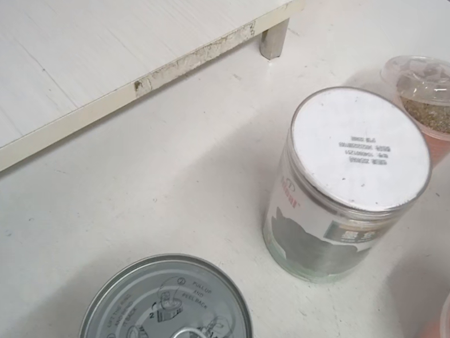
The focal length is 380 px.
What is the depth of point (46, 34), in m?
0.267
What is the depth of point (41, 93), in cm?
24.1
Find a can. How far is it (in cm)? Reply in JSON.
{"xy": [165, 337], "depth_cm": 16.7}
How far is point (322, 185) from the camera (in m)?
0.201
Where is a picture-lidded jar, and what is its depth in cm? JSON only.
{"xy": [355, 158], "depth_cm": 21.3}
